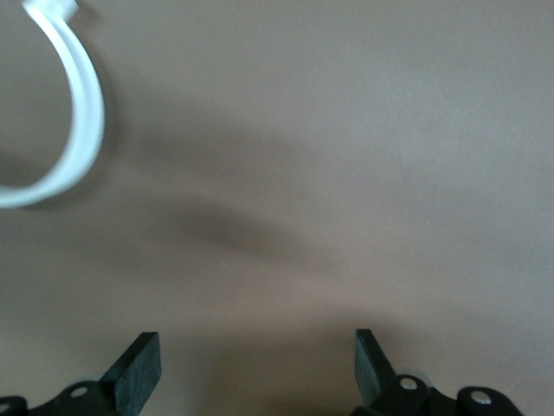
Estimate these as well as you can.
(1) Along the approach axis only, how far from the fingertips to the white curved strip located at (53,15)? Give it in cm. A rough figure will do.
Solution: 8 centimetres
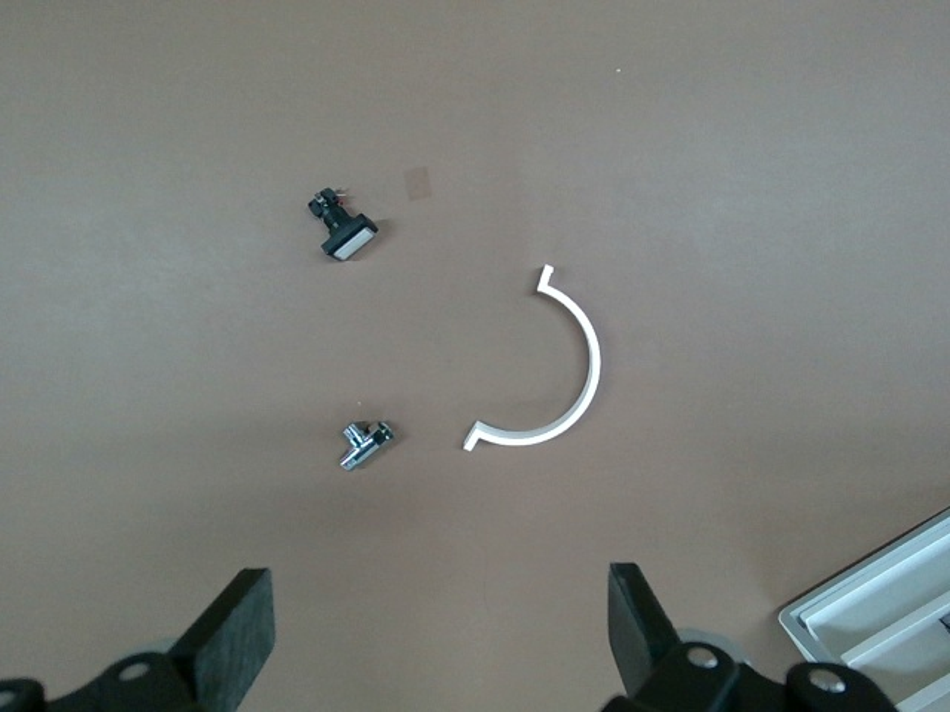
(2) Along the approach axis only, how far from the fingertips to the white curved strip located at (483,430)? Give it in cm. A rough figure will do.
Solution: 40 centimetres
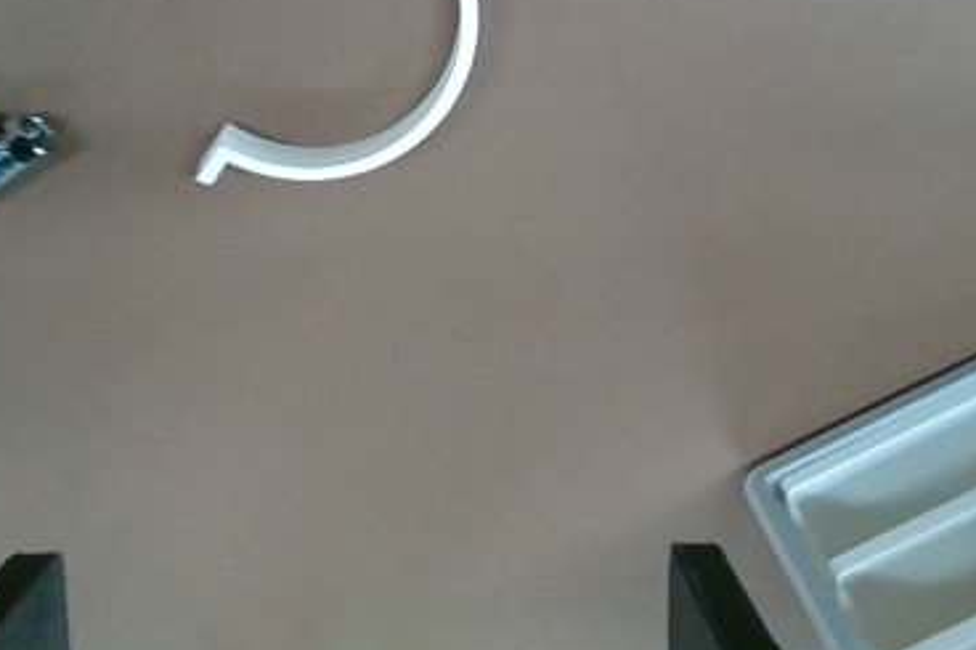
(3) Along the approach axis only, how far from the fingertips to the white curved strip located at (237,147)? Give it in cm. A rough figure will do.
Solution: 35 centimetres
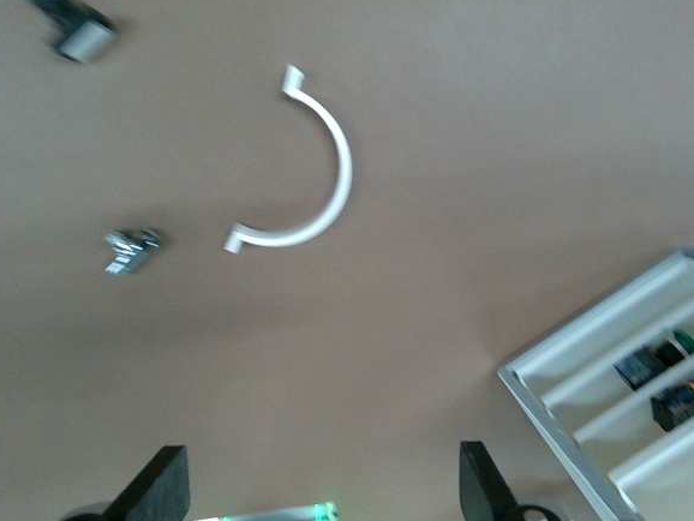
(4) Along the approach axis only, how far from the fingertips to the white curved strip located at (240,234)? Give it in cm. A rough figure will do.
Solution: 34 centimetres
